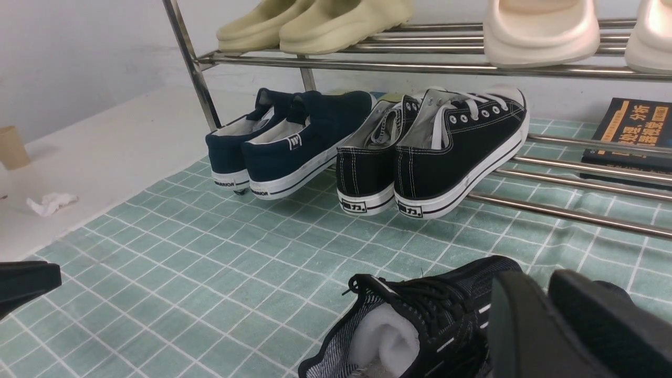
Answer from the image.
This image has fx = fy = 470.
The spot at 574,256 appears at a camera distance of 51.2 cm.
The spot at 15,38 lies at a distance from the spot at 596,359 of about 156.6 cm.
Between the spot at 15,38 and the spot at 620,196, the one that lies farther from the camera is the spot at 15,38.
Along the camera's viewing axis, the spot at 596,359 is 8.9 cm out.
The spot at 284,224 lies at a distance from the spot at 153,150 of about 53.6 cm.
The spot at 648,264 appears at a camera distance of 48.0 cm.
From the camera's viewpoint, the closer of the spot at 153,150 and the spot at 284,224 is the spot at 284,224.
